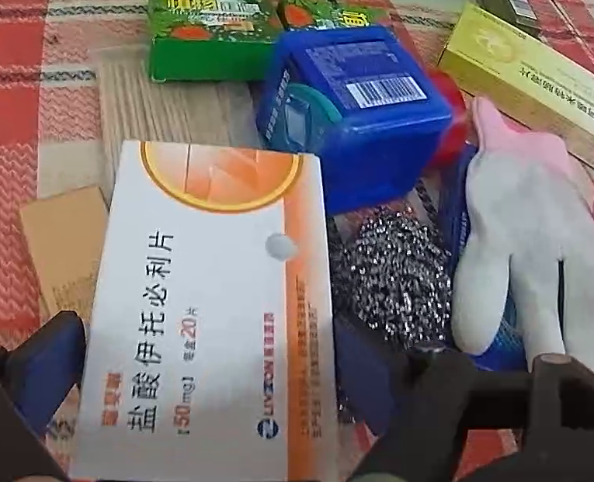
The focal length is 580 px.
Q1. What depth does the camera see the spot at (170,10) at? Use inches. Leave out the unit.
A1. 9.6

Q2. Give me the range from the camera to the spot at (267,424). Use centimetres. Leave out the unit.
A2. 13.3

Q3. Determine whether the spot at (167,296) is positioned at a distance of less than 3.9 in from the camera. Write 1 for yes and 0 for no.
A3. 0

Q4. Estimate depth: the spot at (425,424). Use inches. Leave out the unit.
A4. 3.2

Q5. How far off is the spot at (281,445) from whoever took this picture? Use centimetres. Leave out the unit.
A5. 13.1

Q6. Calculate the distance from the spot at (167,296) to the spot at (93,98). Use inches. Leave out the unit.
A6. 5.3

